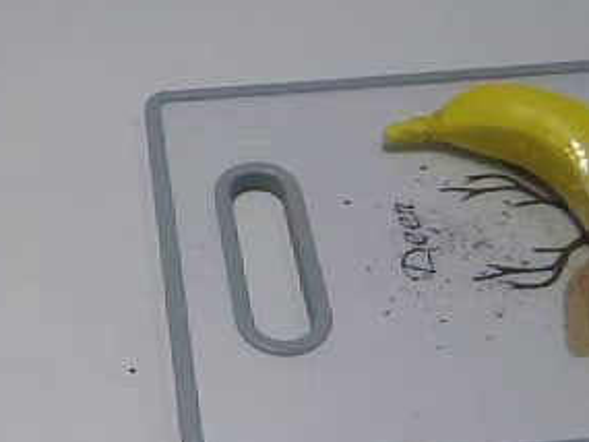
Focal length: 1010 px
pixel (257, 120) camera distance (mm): 507
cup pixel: no cup in view
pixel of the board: (211, 428)
